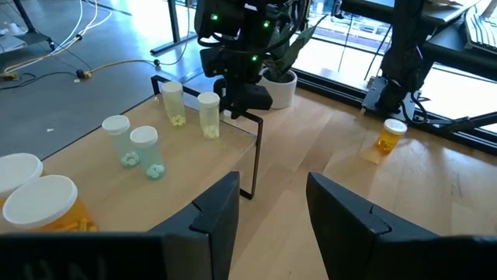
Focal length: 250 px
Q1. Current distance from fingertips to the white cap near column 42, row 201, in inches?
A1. 7.6 in

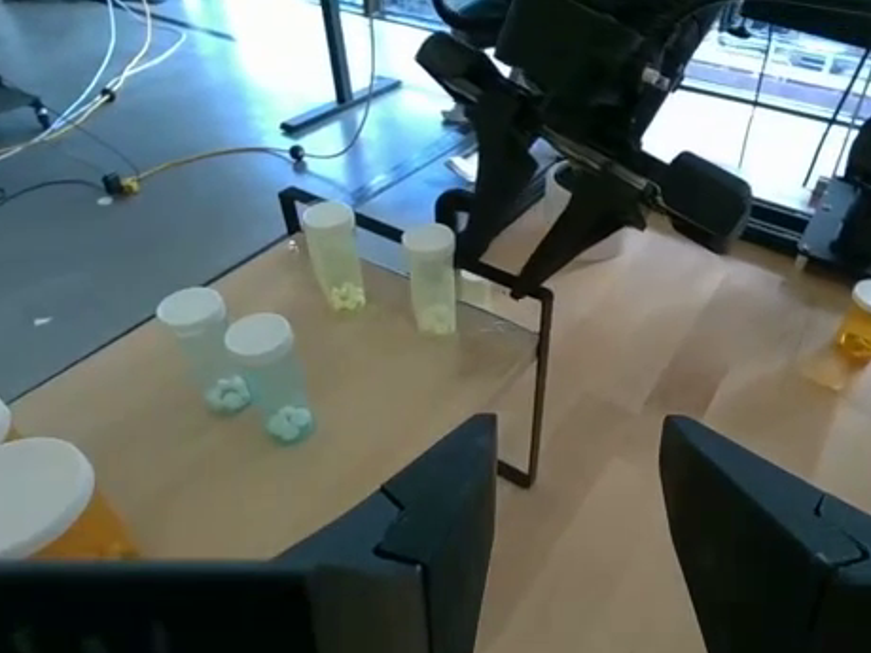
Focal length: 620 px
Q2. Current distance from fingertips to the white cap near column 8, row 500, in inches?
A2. 7.7 in

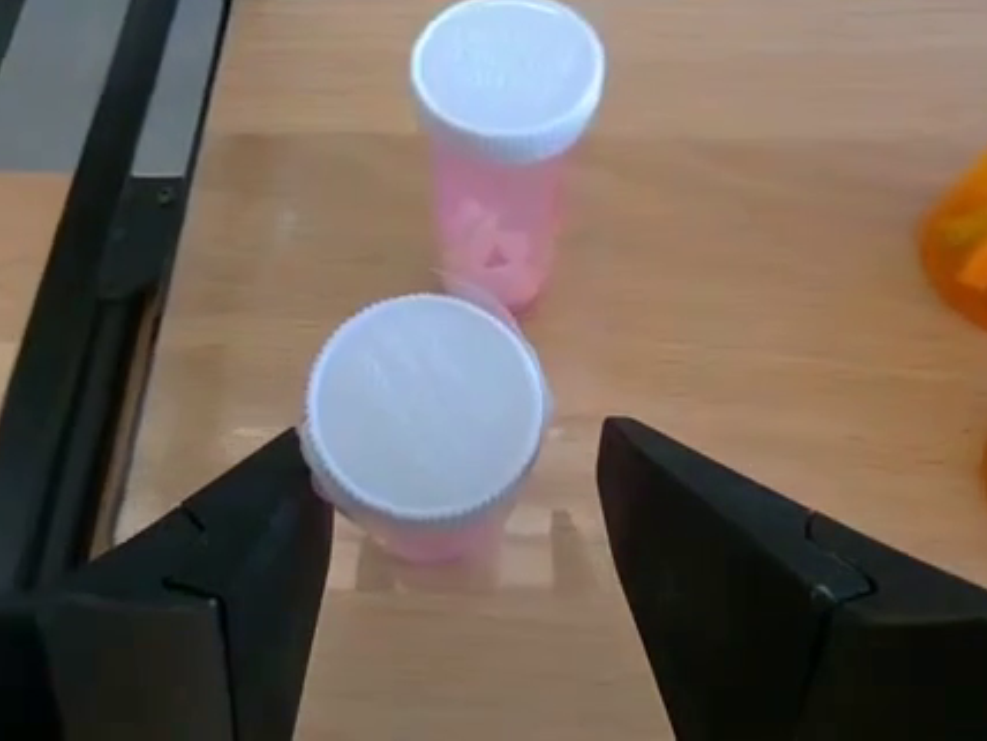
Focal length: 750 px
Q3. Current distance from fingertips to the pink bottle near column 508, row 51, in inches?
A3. 2.4 in

